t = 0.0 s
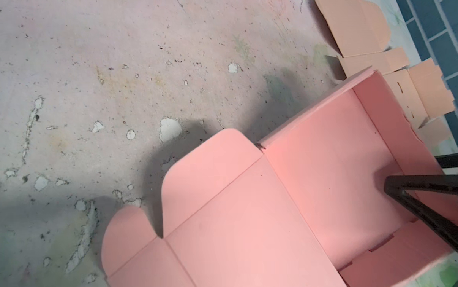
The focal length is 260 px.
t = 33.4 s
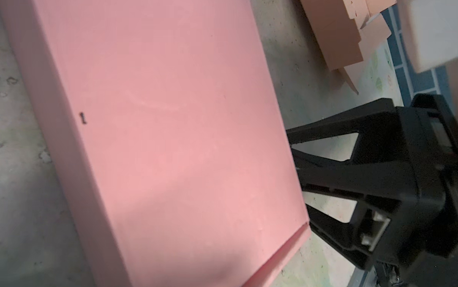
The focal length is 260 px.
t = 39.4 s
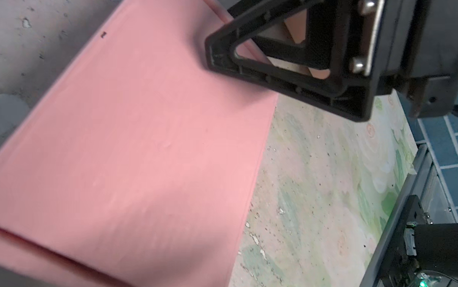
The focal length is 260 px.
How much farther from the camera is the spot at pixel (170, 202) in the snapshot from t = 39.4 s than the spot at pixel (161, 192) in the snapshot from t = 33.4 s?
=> 2.1 cm.
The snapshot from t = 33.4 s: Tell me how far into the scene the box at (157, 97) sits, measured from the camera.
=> Approximately 9.3 cm.
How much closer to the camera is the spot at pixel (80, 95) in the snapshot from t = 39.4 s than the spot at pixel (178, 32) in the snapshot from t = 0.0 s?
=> 14.8 cm.
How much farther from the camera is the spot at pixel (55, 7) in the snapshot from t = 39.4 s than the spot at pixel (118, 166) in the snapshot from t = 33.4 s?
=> 5.9 cm.
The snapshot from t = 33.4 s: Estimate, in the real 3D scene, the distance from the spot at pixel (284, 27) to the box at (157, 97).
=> Approximately 20.2 cm.
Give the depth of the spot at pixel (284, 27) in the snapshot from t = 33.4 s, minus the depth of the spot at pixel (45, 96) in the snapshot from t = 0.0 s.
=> 9.7 cm.
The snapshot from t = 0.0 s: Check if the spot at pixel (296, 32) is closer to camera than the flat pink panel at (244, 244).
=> No.
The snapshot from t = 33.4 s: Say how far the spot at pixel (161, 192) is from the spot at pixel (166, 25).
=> Approximately 6.2 cm.
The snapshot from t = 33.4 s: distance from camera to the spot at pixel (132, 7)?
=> Approximately 9.3 cm.
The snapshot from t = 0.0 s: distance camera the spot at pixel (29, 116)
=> Approximately 15.1 cm.
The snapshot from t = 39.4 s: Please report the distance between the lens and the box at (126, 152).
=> Approximately 9.9 cm.
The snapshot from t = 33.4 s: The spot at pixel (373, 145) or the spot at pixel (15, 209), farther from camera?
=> The spot at pixel (373, 145).
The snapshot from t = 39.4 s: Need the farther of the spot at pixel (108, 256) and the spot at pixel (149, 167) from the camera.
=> The spot at pixel (149, 167).
